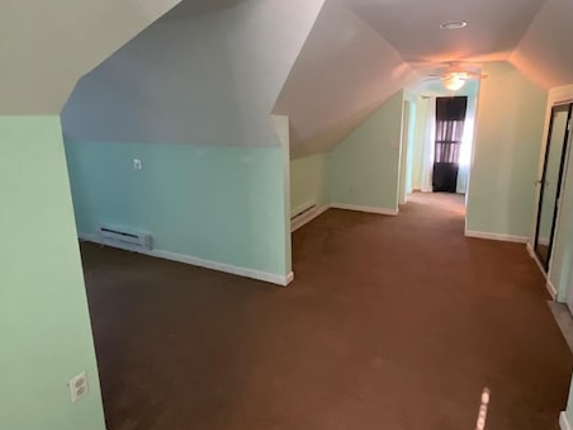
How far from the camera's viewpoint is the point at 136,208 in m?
4.16

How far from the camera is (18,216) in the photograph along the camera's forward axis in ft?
4.49

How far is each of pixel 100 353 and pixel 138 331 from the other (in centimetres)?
29

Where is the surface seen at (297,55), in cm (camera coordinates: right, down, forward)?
(7, -101, 215)

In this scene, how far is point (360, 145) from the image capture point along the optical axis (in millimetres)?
5649

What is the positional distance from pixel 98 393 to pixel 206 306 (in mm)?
1339

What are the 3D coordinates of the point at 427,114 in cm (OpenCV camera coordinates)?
(301, -213, 710)

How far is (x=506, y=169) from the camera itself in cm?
415

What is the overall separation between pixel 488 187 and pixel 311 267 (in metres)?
2.53

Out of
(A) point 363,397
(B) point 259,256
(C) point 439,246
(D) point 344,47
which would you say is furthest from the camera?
(C) point 439,246

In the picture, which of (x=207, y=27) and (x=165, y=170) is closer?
(x=207, y=27)

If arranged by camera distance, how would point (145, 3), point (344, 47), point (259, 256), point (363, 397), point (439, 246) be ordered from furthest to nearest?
1. point (439, 246)
2. point (259, 256)
3. point (344, 47)
4. point (363, 397)
5. point (145, 3)

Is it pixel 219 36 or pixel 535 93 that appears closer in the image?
pixel 219 36

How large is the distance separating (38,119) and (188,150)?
223 centimetres

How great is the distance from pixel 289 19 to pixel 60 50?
1283 mm

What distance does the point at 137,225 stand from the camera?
4232 millimetres

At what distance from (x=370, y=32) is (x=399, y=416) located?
2.53m

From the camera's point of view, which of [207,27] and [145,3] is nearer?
[145,3]

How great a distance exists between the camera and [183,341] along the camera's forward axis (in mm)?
2669

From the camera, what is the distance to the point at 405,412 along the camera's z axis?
197 centimetres

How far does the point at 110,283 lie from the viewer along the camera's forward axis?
3.58 meters

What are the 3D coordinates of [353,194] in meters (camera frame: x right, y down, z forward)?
(1.16, -0.36, 5.93)

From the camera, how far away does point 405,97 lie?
17.5 feet
